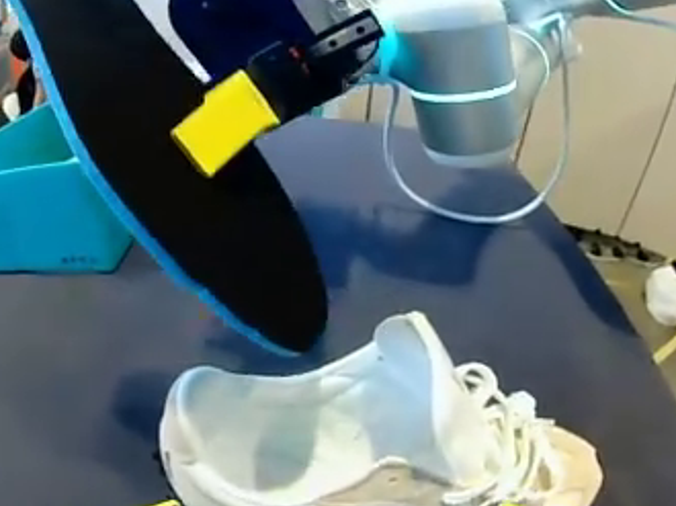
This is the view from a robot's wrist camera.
the surface at <93, 441> camera depth: 272mm
closer: the surface at <74, 308> or the surface at <101, 181>: the surface at <101, 181>
the surface at <330, 451> depth from viewpoint: 233mm
lens-to-surface at <527, 336> distance: 422mm
depth reading for the surface at <201, 412>: 197mm
